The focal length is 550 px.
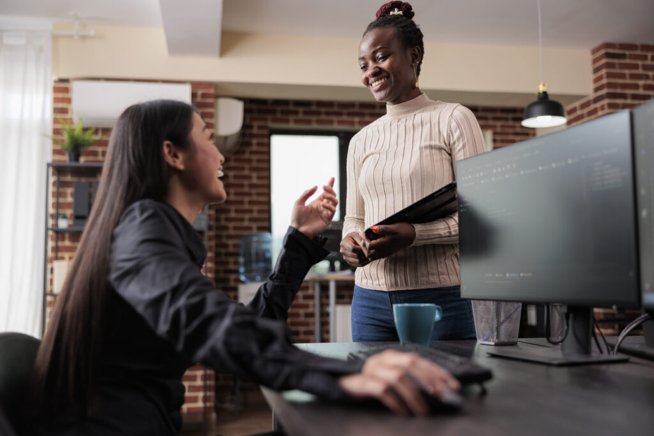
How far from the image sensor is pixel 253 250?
4539mm

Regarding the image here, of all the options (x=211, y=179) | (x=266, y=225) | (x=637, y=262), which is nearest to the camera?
(x=637, y=262)

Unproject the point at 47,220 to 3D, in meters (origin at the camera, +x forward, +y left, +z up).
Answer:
(3.78, 1.91, -0.02)

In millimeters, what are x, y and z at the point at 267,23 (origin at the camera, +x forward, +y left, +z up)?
(3848, 416, 1353)

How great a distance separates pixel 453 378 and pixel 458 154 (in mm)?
865

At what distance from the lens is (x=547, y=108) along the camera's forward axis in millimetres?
3514

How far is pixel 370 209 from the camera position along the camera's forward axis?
61.0 inches

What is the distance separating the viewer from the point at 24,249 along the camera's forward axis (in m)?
3.72

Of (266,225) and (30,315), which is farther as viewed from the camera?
(266,225)

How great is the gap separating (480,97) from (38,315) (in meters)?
3.62

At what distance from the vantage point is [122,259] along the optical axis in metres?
0.74

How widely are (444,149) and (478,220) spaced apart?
396 mm

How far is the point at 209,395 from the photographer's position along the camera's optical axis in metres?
3.84

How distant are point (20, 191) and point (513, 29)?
12.0ft

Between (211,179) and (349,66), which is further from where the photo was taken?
(349,66)

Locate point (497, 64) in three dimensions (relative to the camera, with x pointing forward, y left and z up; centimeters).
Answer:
(427, -132, 118)

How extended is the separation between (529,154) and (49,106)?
12.2 feet

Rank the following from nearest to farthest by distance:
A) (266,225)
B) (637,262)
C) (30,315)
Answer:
(637,262), (30,315), (266,225)

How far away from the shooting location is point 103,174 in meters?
0.92

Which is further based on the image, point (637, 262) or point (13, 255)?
point (13, 255)

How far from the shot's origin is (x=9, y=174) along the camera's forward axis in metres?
3.78

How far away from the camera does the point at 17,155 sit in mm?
3793

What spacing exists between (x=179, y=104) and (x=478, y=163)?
0.59 m
